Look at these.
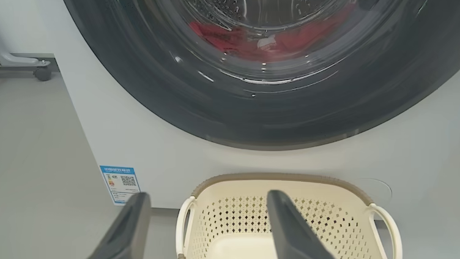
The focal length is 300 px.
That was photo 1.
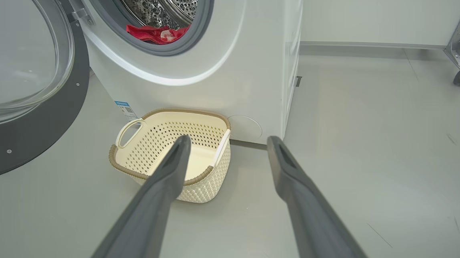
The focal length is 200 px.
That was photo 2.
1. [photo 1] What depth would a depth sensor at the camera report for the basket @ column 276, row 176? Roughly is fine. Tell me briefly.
Estimated at 49 centimeters.
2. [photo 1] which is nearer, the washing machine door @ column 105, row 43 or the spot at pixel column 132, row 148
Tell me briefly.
The washing machine door @ column 105, row 43, I think.
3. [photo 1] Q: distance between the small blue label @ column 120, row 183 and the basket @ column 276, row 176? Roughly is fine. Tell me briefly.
Roughly 29 centimeters in a straight line.
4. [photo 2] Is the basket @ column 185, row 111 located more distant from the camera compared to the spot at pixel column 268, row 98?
Yes
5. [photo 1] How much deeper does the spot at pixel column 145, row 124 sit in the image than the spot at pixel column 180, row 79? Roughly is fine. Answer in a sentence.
My estimate is 7 centimeters.
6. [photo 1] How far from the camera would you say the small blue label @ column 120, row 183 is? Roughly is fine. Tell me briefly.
54 centimeters, roughly.
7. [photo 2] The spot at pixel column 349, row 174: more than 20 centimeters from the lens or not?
Yes
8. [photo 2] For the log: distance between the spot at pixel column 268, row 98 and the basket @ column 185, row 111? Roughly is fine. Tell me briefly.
approx 24 centimeters
